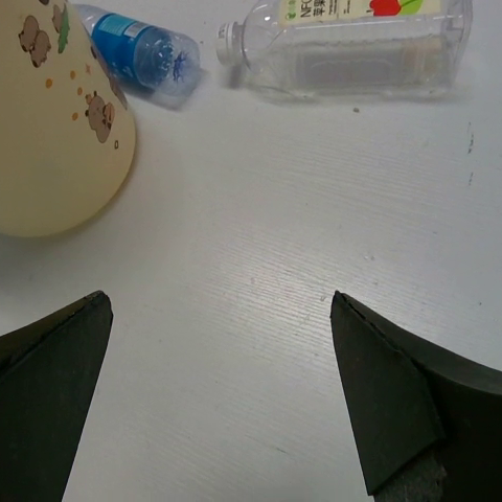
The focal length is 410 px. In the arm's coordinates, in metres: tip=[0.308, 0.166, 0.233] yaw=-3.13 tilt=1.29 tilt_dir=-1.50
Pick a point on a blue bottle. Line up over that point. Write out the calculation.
Blue bottle: pixel (138, 52)
Where the gripper would land: (283, 373)
Error right in the image ≈ -0.131 m
Error up in the image ≈ 0.317 m
Image right, in the arm's axes = (cos(yaw), sin(yaw)) = (cos(-3.13), sin(-3.13)) = (-1.000, -0.012)
Image up, in the arm's axes = (-sin(yaw), cos(yaw)) = (0.012, -1.000)
Move = error right * image right + error up * image up = -0.131 * (-1.000, -0.012) + 0.317 * (0.012, -1.000) = (0.135, -0.315) m
Goal = tip + move = (0.308, 0.166) + (0.135, -0.315) = (0.443, -0.149) m
Length of the move = sqrt(0.135^2 + (-0.315)^2) = 0.343 m
Already lined up (within 0.02 m)? 0.343 >= 0.02, so no
